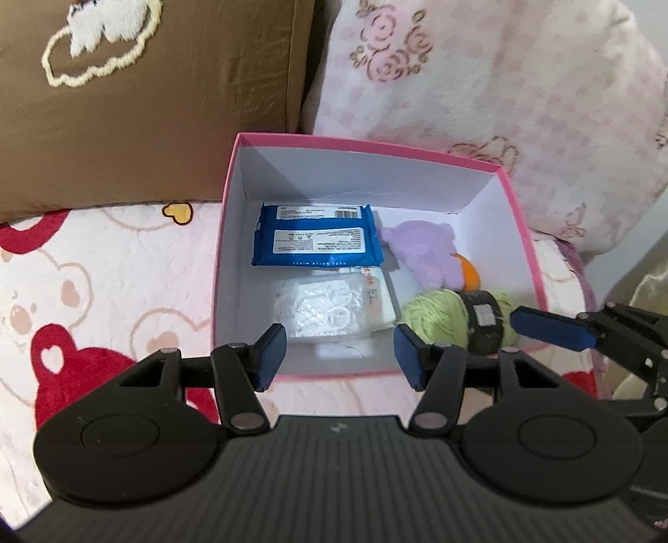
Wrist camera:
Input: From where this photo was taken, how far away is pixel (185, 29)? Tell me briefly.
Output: Seen from the camera, pixel (185, 29) lies at a depth of 0.175 meters.
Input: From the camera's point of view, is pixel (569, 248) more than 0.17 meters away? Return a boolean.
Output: True
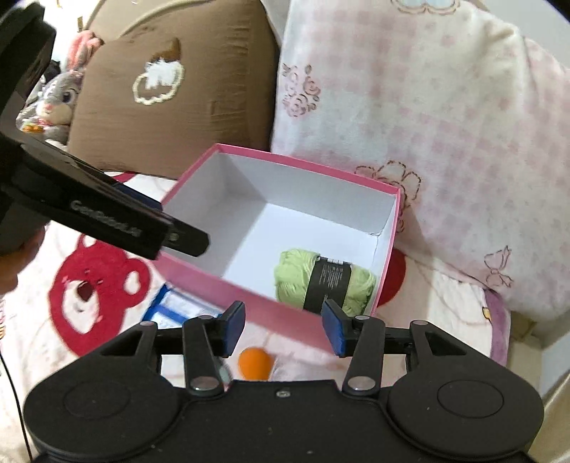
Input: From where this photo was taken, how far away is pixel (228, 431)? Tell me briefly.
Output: Seen from the camera, pixel (228, 431) lies at a depth of 0.043 meters.
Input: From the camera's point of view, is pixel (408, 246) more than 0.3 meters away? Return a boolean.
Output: True
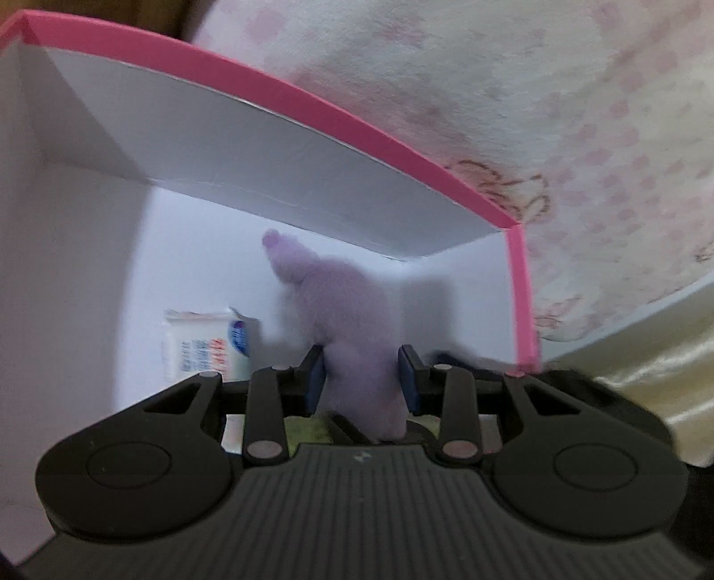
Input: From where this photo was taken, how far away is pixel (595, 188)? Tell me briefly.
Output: Seen from the camera, pixel (595, 188) lies at a depth of 0.180 meters.
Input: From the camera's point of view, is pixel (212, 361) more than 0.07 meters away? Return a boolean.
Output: True
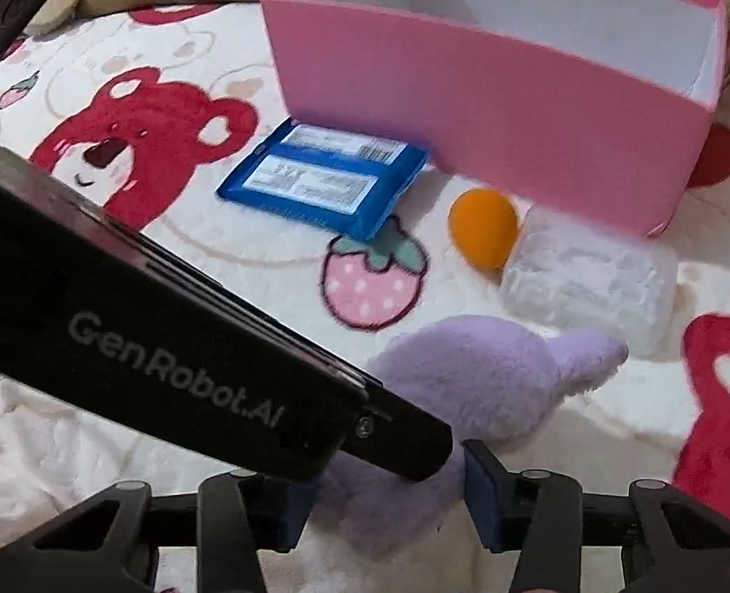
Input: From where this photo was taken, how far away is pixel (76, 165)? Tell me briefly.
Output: Seen from the camera, pixel (76, 165) lies at a depth of 0.403 meters.
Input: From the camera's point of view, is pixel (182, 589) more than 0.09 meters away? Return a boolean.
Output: True
